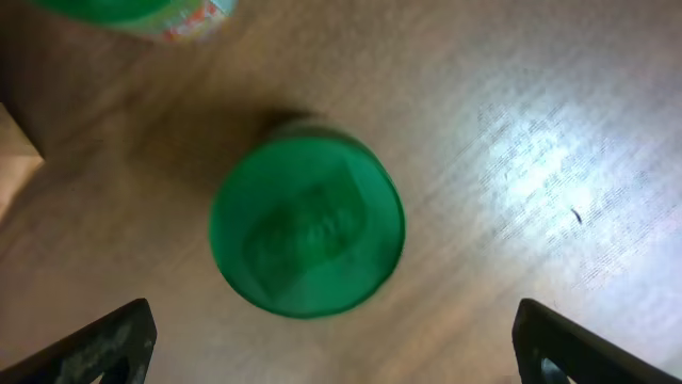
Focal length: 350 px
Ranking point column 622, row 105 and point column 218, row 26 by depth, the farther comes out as point column 622, row 105.
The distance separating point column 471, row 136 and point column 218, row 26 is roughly 5.7 inches.
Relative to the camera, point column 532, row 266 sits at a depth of 8.7 inches.
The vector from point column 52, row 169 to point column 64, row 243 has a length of 1.7 inches.
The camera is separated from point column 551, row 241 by 8.5 inches.
